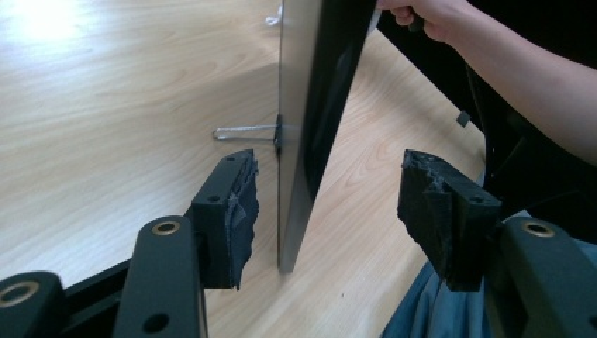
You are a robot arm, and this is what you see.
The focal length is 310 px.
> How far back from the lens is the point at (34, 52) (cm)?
29.2 centimeters.
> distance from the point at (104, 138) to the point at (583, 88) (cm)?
51.3 centimeters.
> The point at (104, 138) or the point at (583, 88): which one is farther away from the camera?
The point at (583, 88).
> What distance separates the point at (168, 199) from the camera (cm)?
27.2 centimeters.
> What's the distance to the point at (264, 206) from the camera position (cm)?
30.7 centimeters.
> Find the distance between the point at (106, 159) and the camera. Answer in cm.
26.8 centimeters.
